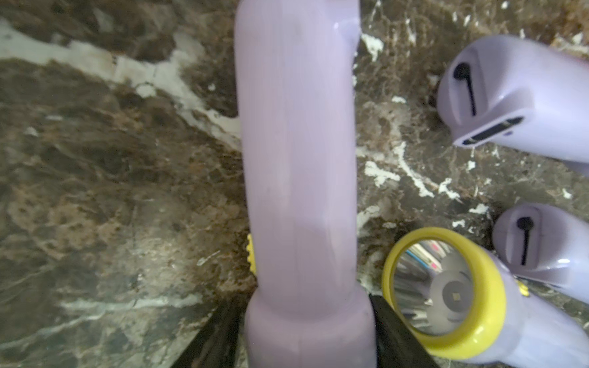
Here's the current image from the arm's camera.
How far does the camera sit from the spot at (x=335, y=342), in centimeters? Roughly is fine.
Approximately 6 cm.
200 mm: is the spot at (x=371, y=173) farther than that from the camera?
Nope.
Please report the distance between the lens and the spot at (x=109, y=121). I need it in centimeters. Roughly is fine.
Approximately 8 cm.
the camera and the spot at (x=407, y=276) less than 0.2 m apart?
Yep.
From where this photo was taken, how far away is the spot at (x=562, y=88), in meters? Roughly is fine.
Approximately 0.08 m.
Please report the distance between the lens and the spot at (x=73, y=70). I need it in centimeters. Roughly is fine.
Approximately 7 cm.
